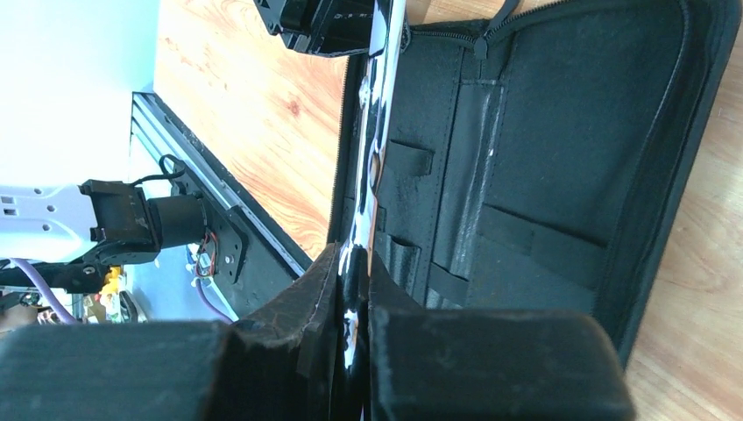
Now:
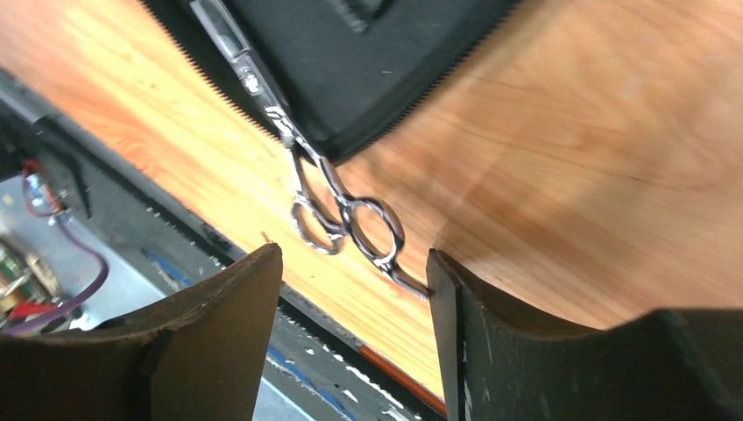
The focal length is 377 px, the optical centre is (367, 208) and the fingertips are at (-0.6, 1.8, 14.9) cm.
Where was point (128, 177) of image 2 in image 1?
[284, 256]
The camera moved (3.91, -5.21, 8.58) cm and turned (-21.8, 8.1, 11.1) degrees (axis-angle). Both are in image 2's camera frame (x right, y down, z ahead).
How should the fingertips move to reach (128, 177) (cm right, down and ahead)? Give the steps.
Match in image 1: (284, 256)
Lens distortion: small
With the camera's turn undone = (284, 256) rotated by (21.8, -8.1, -11.1) degrees = (221, 132)
Parallax in x = 221 - 128 = 93 px
Pixels from centre = 221 - 367 = -146 px
Depth = (focal length * move right - pixels from centre * move ahead) / parallax = (377 * 3.91 - (-146) * 8.58) / 93 = (1474.07 - (-1252.68)) / 93 = 2726.75 / 93 = 29.3 cm
Right of the camera: about -18.8 cm
Down from the camera: about -2.4 cm
Offset = (right, down, depth) - fingertips = (-18.8, -2.4, 29.3) - (-0.6, 1.8, 14.9) = (-18.2, -4.2, 14.4) cm
Between the fingers? no
